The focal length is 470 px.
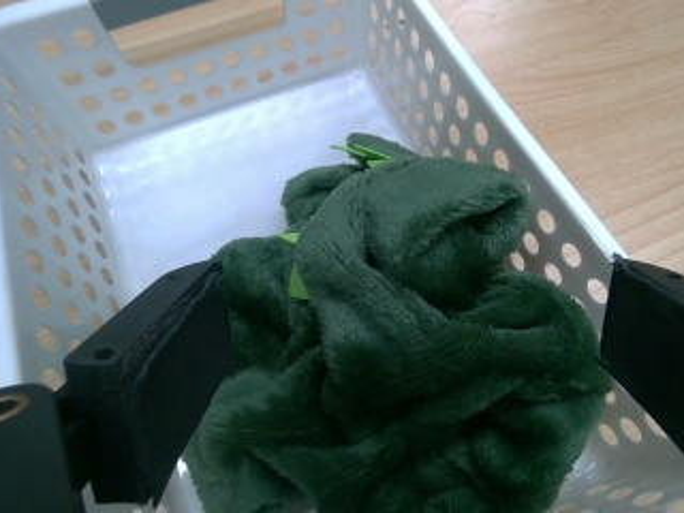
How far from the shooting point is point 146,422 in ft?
0.219

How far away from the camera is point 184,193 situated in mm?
237

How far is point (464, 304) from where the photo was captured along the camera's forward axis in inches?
5.04

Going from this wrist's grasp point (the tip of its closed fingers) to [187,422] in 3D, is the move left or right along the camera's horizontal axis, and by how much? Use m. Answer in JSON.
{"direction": "left", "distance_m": 0.042}

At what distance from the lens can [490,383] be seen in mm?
122

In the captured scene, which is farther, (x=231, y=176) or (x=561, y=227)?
(x=231, y=176)

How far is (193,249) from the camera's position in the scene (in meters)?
0.224

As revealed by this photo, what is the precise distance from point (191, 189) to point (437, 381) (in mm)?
172

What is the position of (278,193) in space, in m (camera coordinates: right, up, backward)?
(-0.031, 0.032, -0.235)

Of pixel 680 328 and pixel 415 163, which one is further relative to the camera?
pixel 415 163

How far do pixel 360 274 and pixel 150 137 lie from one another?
7.23 inches

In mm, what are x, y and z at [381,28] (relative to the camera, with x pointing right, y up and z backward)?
(19, 111, -224)

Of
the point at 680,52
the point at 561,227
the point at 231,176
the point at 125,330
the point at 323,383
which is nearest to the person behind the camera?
the point at 125,330

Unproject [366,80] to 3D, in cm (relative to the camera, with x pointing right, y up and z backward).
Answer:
(1.4, 9.9, -26.0)

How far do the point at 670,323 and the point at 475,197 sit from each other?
6.1 centimetres

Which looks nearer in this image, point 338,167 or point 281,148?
point 338,167

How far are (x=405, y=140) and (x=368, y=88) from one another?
0.043 meters

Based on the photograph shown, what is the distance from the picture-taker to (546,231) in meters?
0.156

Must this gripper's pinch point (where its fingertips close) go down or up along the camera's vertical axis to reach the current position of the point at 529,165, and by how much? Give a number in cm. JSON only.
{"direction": "up", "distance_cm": 3.8}

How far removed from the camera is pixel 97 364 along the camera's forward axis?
0.062 metres

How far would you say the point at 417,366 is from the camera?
0.112 meters

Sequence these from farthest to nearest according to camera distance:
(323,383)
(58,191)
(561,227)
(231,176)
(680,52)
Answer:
(680,52), (231,176), (58,191), (561,227), (323,383)

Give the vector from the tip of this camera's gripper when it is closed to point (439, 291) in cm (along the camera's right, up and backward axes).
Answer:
(1.0, -0.2, -0.9)

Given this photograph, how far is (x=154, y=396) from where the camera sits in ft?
0.227

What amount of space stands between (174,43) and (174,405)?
0.207 m

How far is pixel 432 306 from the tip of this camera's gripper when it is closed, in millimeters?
13

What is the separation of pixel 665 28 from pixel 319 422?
318 mm
